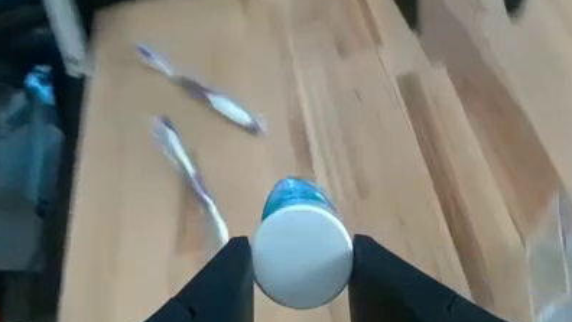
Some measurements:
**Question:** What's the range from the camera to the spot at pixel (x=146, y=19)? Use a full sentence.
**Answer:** The camera is separated from the spot at pixel (x=146, y=19) by 0.56 metres.

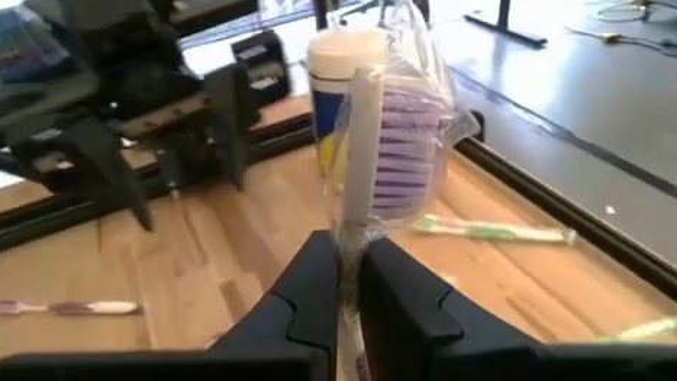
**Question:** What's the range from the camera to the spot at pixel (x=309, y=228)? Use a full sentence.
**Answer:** The camera is separated from the spot at pixel (x=309, y=228) by 0.63 metres.

